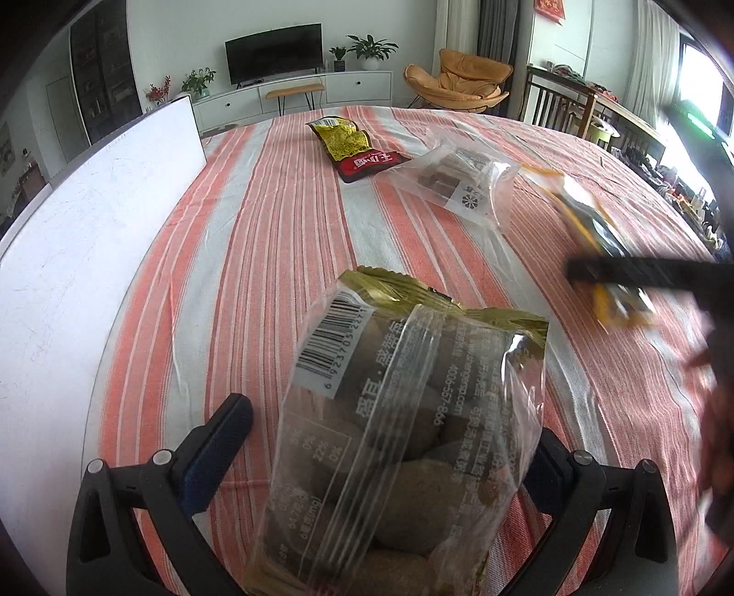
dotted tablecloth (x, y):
no dotted tablecloth in view
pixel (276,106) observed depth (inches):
74.5
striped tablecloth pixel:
(257,220)
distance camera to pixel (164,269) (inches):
6.5
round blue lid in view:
no
